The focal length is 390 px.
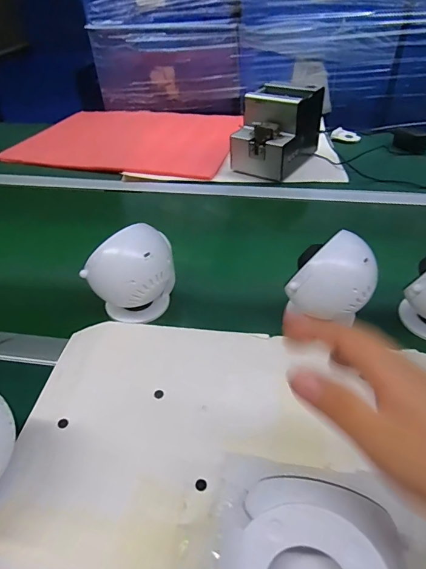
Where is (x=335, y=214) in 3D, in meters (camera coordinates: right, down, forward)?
(0.307, -0.176, 0.984)

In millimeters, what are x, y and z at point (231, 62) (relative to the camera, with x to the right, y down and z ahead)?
(51, -606, 1073)

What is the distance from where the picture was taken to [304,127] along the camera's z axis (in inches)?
32.22

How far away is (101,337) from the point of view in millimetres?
481

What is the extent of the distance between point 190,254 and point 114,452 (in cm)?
84.6

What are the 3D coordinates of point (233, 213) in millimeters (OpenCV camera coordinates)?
(60, -205, 1124)

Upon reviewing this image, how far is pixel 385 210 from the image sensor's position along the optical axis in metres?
0.943

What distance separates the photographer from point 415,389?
198 mm

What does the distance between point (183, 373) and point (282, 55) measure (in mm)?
959

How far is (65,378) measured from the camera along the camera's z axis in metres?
0.446

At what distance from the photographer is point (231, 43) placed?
104.3cm

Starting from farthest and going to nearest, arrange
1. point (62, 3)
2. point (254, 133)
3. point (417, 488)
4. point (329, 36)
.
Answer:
point (62, 3)
point (329, 36)
point (254, 133)
point (417, 488)

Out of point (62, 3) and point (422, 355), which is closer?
point (422, 355)

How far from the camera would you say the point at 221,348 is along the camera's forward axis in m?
0.460

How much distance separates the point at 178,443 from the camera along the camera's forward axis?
1.290ft

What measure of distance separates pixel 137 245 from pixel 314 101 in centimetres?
56.7

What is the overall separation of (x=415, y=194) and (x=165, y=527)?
734mm

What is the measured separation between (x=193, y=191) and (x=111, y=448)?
566 millimetres

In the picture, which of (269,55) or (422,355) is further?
(269,55)

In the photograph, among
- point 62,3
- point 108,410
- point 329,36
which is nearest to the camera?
point 108,410

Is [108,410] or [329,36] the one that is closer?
[108,410]

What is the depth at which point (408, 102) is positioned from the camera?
106.6 cm

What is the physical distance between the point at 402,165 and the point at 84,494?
2.794 feet
